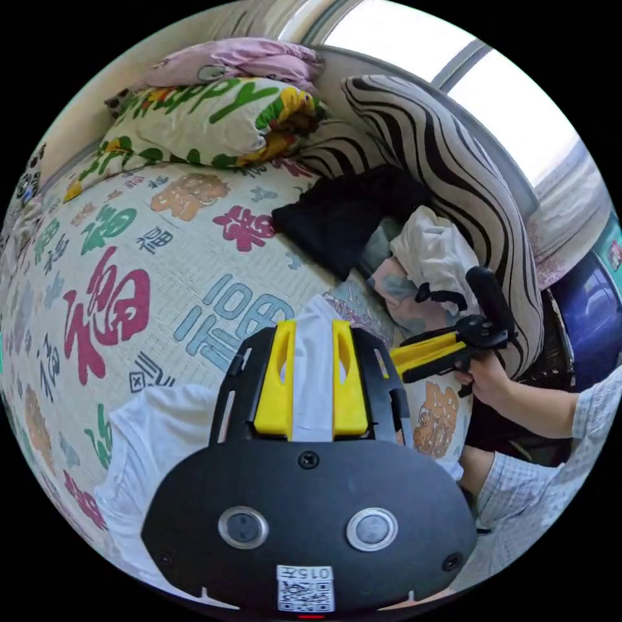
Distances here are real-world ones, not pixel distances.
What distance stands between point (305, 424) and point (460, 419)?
0.36m

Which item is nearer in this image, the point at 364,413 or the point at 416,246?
the point at 364,413

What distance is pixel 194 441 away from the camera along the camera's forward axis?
5.61 inches

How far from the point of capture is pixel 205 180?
348mm

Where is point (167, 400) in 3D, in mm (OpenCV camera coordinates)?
(-162, 92, 150)

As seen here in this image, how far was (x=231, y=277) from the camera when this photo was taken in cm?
24.9

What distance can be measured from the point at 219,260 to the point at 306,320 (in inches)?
6.53

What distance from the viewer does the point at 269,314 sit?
0.802 ft

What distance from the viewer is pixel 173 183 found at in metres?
0.31

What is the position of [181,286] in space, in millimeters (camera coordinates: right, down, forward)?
(-185, -42, 214)

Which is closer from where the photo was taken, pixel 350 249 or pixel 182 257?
pixel 182 257

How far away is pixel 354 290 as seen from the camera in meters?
0.32

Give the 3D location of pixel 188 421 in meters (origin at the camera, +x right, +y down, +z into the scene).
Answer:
(-0.135, 0.114, 0.150)

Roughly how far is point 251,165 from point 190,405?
2.181ft

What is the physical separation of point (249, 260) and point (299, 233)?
109 millimetres

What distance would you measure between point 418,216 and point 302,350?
332 millimetres

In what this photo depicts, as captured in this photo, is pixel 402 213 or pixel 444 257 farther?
pixel 402 213

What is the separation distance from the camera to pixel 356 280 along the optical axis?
0.34 meters

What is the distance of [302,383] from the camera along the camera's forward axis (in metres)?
0.22

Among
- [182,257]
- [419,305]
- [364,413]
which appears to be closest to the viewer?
[364,413]

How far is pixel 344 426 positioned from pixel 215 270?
0.27 metres

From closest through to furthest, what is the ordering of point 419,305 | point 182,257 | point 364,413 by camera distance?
point 364,413 → point 182,257 → point 419,305

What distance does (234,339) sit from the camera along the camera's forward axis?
0.21m
